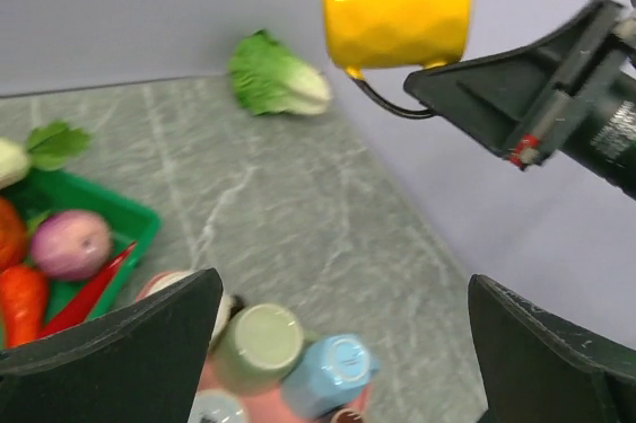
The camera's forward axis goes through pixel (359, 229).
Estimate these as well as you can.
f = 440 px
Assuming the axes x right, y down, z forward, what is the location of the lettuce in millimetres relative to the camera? (-139, -257, 733)
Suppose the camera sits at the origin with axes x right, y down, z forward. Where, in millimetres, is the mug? (20, -123, 242)
